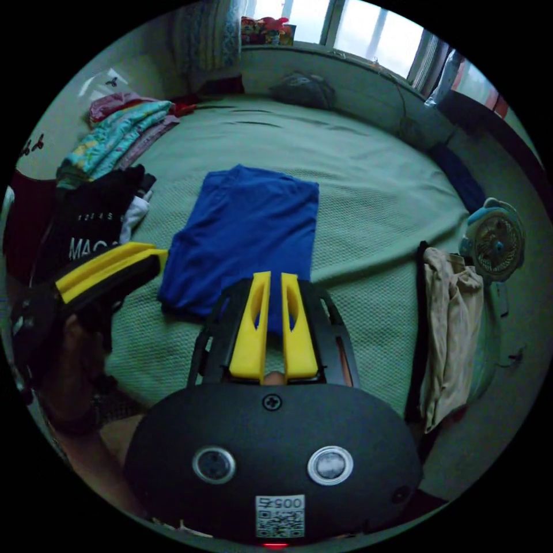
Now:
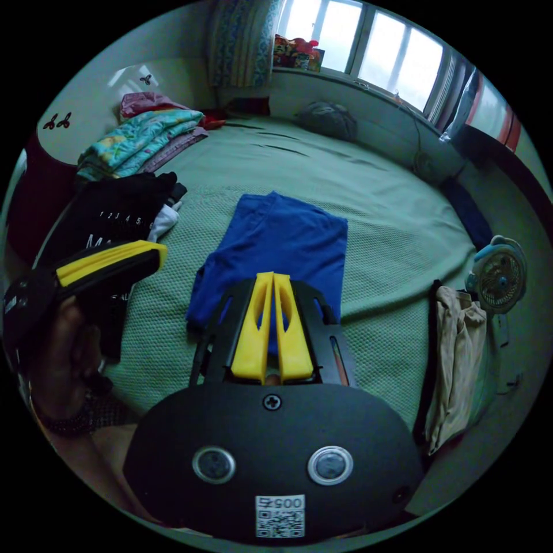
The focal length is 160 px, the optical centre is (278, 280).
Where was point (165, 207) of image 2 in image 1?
[136, 198]
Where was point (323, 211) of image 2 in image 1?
[292, 178]
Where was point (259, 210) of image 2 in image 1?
[223, 185]
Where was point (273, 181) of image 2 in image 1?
[243, 156]
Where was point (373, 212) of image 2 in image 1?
[351, 175]
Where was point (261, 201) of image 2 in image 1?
[225, 176]
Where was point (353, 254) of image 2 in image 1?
[326, 219]
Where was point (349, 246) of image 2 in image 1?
[322, 211]
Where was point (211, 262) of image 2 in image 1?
[176, 242]
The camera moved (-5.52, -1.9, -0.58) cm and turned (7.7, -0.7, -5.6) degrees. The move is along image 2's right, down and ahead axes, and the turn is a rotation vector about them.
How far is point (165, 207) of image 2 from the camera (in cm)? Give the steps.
Match in image 1: (136, 198)
Lens distortion: too large to triangulate
Depth by eye ~ 29.9 cm
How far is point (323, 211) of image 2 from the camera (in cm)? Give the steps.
Match in image 1: (292, 178)
Lens distortion: too large to triangulate
Depth by eye ~ 37.8 cm
